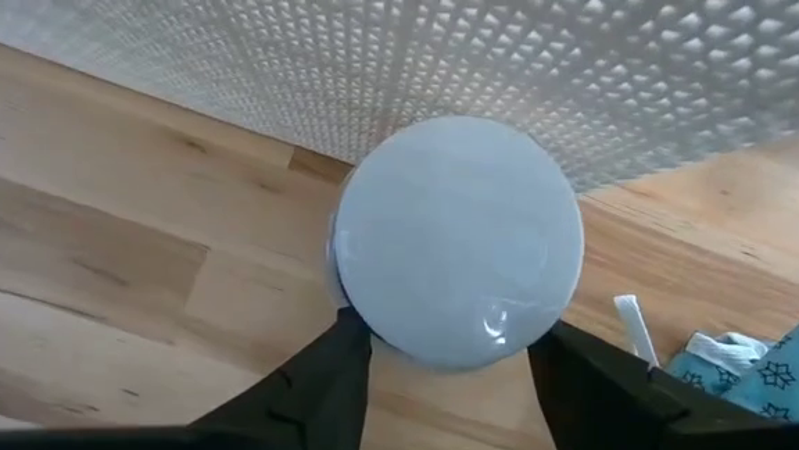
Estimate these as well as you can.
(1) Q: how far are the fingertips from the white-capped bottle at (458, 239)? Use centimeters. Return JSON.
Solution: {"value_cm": 2.7}
